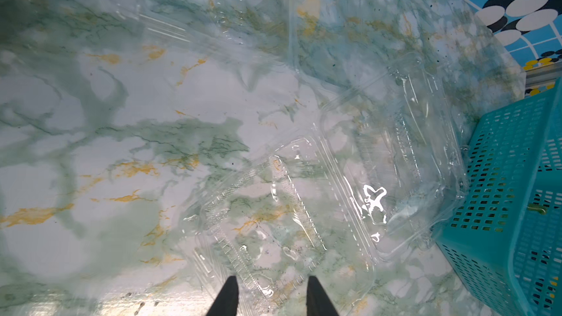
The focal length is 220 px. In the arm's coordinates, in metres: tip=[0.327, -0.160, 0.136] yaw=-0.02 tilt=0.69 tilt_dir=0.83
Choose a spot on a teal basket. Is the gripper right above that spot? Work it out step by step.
Teal basket: pixel (504, 240)
Spot straight below the gripper: (204, 227)
Offset right in the image ≈ 0.342 m
Offset up in the image ≈ -0.034 m
Image right, in the arm's axes = (cos(yaw), sin(yaw)) = (cos(-0.02), sin(-0.02)) = (1.000, -0.020)
Image up, in the arm's axes = (-sin(yaw), cos(yaw)) = (0.020, 1.000)
Move = offset right × image right + offset up × image up = 0.342 × (1.000, -0.020) + (-0.034) × (0.020, 1.000) = (0.341, -0.041) m
Goal = tip + move = (0.327, -0.160) + (0.341, -0.041) = (0.668, -0.201) m
Distance to move = √(0.341² + (-0.041)²) = 0.343 m
Lined up (within 0.02 m)? 0.343 ≥ 0.02, so no
